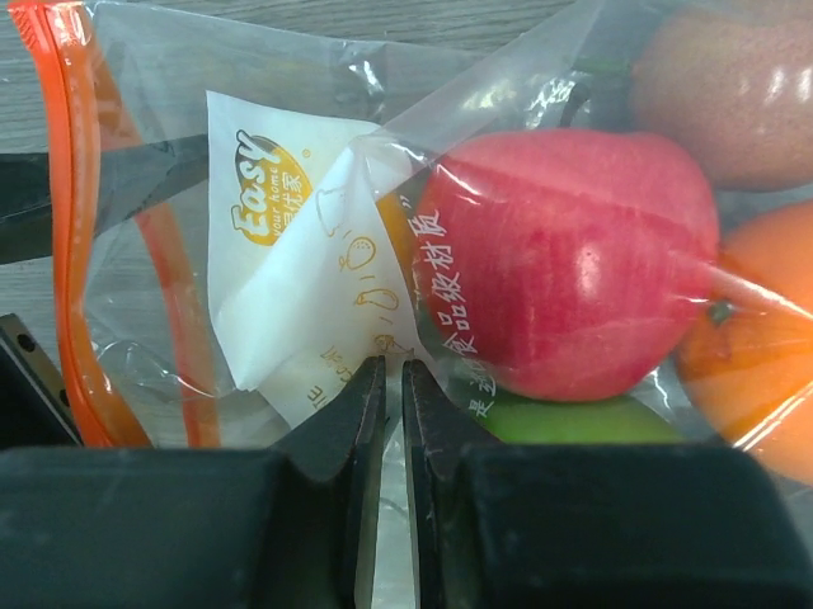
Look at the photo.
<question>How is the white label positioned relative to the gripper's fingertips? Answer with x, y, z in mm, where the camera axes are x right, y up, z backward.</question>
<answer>(-24, 32, 27)</answer>
